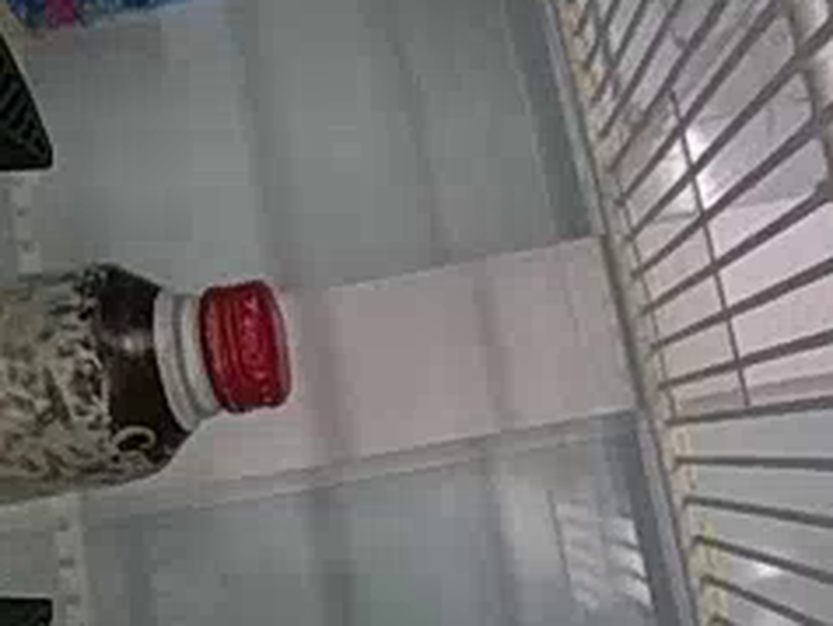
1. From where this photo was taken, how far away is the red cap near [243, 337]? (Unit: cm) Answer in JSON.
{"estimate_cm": 20.9}
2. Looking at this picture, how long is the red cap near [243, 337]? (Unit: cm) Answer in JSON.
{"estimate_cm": 3.4}
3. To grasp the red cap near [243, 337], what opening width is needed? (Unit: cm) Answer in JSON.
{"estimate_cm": 2.3}
